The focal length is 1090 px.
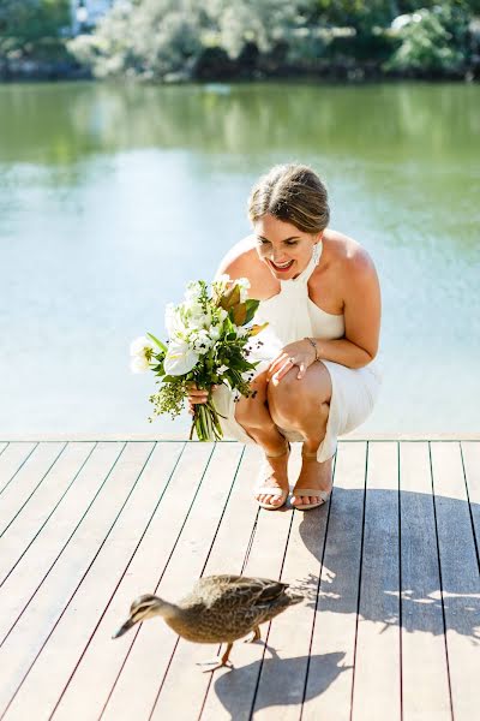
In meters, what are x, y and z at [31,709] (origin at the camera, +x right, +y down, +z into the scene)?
(-0.47, 0.79, 2.46)

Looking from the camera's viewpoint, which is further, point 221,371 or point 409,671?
point 221,371

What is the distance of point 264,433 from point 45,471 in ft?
2.85

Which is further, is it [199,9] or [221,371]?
[199,9]

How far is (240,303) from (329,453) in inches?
22.3

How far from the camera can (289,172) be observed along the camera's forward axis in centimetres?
308

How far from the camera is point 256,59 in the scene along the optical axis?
3016 centimetres

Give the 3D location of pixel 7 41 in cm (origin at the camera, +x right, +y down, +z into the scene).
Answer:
(-833, -1143, 3912)

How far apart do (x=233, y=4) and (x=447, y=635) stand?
28.3 metres

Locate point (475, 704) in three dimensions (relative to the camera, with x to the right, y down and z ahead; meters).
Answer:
(0.52, 0.75, 2.39)

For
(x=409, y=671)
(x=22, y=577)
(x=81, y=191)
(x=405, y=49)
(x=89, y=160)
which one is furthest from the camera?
(x=405, y=49)

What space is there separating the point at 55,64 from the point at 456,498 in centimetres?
3445

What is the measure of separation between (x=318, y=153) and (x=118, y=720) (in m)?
12.7

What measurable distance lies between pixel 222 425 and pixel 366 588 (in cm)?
74

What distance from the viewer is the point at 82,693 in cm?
249

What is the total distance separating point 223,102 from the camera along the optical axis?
2292 centimetres

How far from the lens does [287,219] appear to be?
120 inches

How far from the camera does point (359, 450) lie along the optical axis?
3812mm

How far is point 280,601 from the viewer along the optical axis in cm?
262

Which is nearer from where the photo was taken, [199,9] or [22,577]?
[22,577]

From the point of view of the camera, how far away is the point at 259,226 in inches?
122

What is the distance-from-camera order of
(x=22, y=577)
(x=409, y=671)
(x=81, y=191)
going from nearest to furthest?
(x=409, y=671) < (x=22, y=577) < (x=81, y=191)

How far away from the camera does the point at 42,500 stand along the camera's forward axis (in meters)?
3.54
